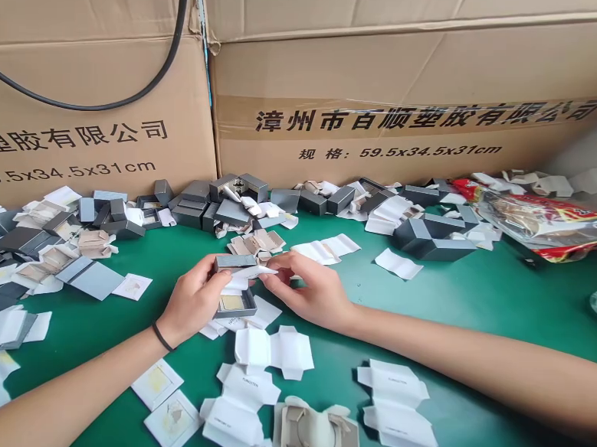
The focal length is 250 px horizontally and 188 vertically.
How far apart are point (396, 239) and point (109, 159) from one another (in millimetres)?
485

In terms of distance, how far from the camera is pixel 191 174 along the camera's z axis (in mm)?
395

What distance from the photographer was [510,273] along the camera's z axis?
17.55 inches

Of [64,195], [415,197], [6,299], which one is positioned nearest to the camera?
[6,299]

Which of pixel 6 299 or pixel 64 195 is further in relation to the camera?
pixel 64 195

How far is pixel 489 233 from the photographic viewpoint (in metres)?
0.495

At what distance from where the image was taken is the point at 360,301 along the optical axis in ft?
1.178

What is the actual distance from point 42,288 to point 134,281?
123mm

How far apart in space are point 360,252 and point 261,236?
0.152 m

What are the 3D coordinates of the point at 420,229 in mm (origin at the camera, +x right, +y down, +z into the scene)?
(163, 10, 417)

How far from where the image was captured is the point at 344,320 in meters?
0.282

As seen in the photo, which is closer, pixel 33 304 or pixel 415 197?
pixel 33 304

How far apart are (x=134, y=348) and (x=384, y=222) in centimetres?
42.2

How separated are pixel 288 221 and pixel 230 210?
0.101 m

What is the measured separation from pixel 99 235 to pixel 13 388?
0.753ft

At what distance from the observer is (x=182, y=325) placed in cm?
22.5

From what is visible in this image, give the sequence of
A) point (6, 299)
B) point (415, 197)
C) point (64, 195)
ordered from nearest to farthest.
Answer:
point (6, 299) < point (64, 195) < point (415, 197)

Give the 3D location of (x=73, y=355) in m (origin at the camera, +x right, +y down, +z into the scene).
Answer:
(-0.245, 0.199, 0.221)

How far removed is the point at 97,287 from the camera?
0.256 metres

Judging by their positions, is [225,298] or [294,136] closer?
[225,298]

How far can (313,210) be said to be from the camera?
470 mm

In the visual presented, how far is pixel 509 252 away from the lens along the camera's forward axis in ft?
1.568

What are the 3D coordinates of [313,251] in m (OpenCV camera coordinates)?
(0.018, 0.055, 0.395)
